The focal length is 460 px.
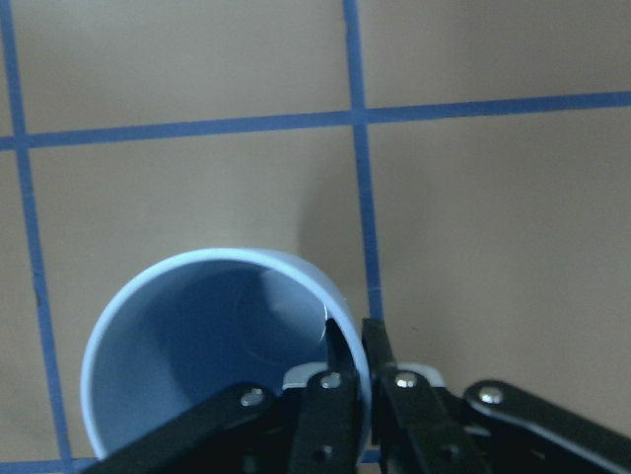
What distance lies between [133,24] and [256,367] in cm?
23.9

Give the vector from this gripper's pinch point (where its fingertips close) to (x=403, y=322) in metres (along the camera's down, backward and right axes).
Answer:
(0.022, -0.161, 0.044)

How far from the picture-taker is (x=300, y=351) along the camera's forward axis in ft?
0.88

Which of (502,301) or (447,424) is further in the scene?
(502,301)

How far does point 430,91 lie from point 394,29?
0.153 ft

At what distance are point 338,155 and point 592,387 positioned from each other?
0.24 meters

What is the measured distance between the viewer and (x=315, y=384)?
4.52 inches

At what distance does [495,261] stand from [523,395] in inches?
8.79

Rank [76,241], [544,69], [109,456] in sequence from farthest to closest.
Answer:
[76,241] > [544,69] > [109,456]

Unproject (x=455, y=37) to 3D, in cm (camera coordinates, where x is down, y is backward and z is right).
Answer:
(-13.0, -30.2, 8.6)

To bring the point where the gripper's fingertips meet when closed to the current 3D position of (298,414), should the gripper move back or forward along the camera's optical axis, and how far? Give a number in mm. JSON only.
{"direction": "back", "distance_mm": 57}

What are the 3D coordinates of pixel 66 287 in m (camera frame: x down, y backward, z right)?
(0.037, -0.327, -0.183)

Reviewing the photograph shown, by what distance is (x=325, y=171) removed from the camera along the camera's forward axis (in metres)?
0.31

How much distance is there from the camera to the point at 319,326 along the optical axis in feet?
0.87

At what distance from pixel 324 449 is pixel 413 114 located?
257mm

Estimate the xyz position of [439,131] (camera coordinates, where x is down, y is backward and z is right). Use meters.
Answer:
(-0.069, -0.308, 0.077)

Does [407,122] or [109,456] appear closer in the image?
[109,456]

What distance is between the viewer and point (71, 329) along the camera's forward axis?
1.083ft

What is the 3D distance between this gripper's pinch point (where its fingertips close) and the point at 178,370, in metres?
0.10

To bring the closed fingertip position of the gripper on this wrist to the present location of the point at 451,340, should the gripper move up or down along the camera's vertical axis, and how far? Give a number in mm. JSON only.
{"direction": "down", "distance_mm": 34}

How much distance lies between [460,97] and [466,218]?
0.08 metres

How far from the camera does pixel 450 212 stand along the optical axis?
31.3 centimetres

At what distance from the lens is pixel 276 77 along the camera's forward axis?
30.8 centimetres

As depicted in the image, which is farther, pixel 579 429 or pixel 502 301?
pixel 502 301

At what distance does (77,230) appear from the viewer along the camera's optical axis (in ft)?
1.06

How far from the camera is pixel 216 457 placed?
0.10 meters

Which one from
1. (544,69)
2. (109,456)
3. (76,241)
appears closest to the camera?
(109,456)
